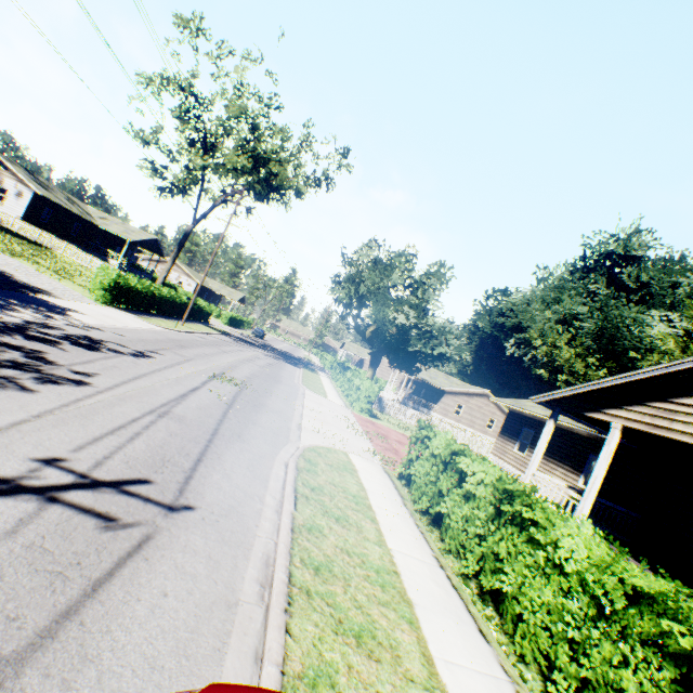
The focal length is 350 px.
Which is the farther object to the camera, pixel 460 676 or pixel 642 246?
pixel 642 246

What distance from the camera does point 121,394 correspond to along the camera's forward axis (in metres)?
8.36

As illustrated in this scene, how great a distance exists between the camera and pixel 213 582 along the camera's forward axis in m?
4.06

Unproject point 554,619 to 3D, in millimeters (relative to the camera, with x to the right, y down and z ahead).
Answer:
(2900, 3804, 4820)

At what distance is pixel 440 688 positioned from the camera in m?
3.83

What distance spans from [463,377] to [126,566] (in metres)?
71.7

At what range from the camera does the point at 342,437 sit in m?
13.7

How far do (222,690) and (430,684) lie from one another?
2932mm

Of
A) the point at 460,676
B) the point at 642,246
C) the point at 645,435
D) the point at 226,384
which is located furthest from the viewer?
the point at 642,246

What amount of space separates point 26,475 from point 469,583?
24.0 ft

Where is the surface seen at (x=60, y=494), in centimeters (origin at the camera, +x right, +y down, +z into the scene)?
(-359, 185, 434)

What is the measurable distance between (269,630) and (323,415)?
1276 cm

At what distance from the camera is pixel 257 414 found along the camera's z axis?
11.8 metres

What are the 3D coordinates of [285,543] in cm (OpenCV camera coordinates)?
(-92, 296, 521)

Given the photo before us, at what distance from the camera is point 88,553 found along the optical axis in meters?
3.69

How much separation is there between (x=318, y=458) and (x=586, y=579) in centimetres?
653

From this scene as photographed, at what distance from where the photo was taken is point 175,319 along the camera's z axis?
95.4ft

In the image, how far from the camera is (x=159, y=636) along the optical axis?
3.18 metres

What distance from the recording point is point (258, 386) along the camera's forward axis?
1686 centimetres

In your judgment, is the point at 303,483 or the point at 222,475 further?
the point at 303,483

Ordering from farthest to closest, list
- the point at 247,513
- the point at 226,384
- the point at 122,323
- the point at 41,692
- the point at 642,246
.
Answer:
the point at 642,246
the point at 122,323
the point at 226,384
the point at 247,513
the point at 41,692

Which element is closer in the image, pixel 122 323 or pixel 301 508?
pixel 301 508

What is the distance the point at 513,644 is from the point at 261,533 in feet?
14.0
